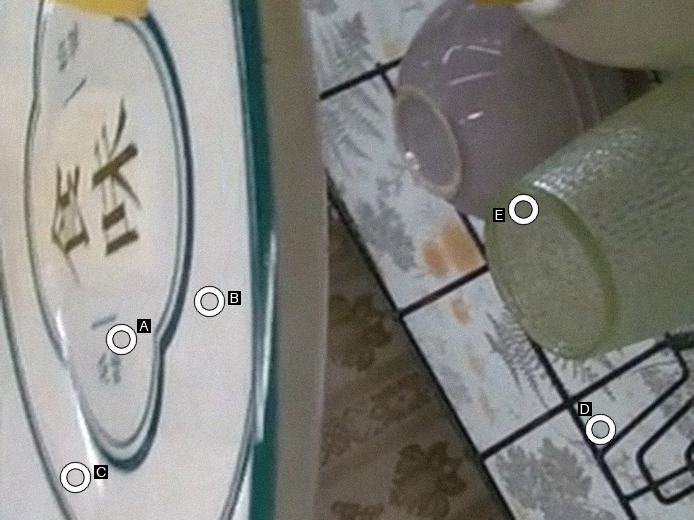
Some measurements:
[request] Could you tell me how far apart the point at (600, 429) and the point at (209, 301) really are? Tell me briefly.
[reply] My estimate is 0.489 m.
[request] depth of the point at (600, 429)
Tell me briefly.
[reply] It's 0.561 m away.
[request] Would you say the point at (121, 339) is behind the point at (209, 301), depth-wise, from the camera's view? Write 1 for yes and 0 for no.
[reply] 1
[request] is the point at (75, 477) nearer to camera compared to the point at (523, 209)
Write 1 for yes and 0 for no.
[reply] 1
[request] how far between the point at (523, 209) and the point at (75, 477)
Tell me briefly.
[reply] Around 0.162 m, point to point.
